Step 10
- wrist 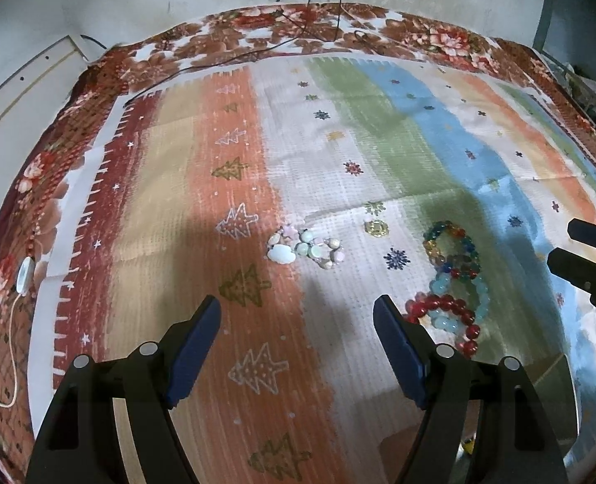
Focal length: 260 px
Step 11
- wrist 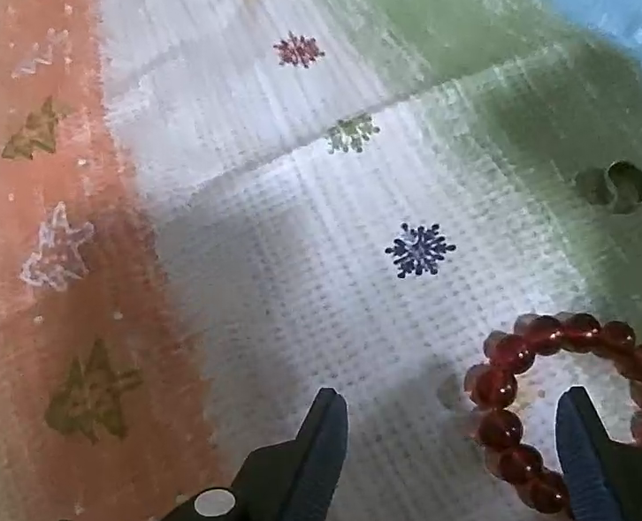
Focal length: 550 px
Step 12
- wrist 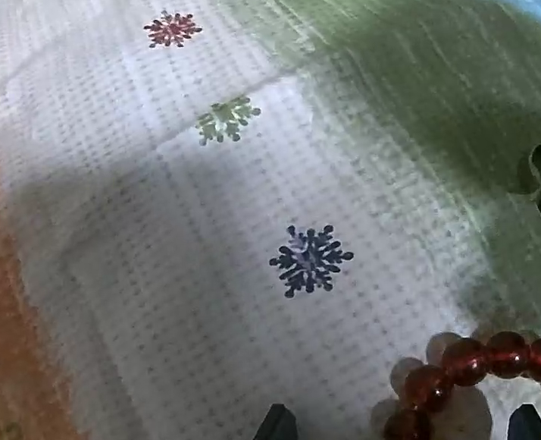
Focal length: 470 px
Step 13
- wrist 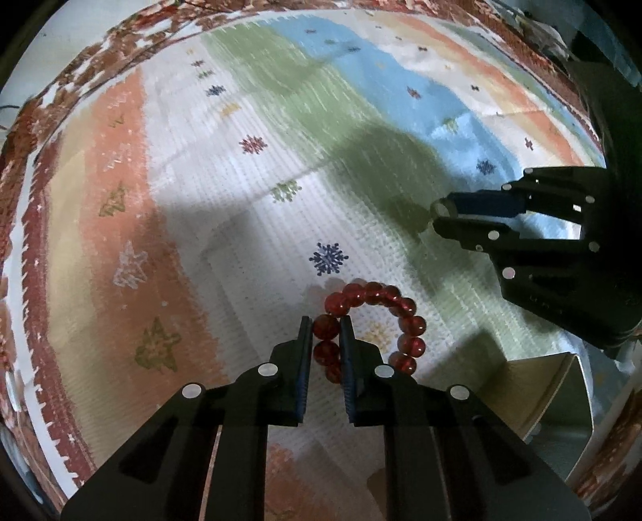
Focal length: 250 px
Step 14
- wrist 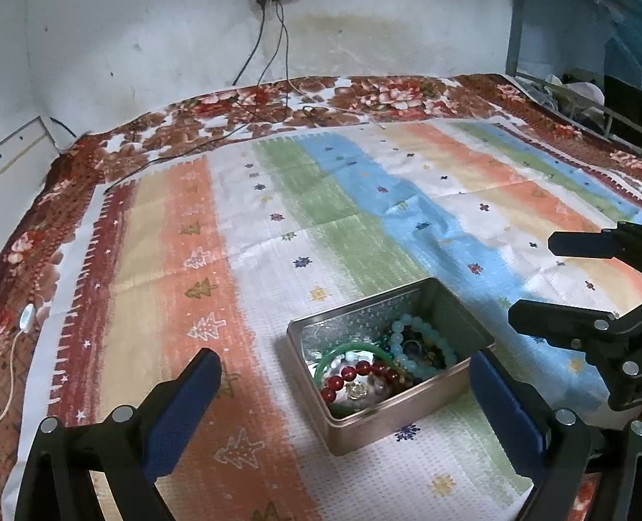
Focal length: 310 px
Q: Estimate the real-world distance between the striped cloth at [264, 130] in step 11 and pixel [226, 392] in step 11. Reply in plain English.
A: Straight line: 10.6 cm.
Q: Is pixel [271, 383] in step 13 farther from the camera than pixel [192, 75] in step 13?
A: no
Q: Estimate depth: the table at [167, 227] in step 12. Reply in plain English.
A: It's roughly 14.3 cm from the lens.
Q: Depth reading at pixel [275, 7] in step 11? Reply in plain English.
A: 25.4 cm from the camera.
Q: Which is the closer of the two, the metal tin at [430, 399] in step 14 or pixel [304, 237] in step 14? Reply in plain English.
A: The metal tin at [430, 399] in step 14 is closer to the camera.
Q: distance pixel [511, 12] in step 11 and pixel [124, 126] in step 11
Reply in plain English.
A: About 19.1 cm, straight-line.
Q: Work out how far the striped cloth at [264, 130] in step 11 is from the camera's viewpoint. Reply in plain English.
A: That's 21.9 cm.
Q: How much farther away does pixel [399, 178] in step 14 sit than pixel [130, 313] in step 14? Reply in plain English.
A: My estimate is 22.1 cm.
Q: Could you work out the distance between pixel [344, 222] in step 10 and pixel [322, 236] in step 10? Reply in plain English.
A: Close to 2.6 cm.
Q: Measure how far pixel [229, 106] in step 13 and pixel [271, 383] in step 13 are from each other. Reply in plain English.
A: Around 24.3 cm.
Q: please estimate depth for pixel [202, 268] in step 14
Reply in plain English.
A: About 38.2 cm from the camera.
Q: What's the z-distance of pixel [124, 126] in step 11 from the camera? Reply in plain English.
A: It's about 23.1 cm away.
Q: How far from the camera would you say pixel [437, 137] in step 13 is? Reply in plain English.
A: Looks like 19.8 cm.
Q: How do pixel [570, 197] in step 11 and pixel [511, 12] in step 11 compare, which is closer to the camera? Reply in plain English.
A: The closer one is pixel [570, 197] in step 11.
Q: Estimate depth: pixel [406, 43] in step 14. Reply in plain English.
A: Its depth is about 101.2 cm.
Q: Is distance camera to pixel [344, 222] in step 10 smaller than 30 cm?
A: yes
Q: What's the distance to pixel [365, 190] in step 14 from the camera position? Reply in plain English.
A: 51.8 cm, roughly.
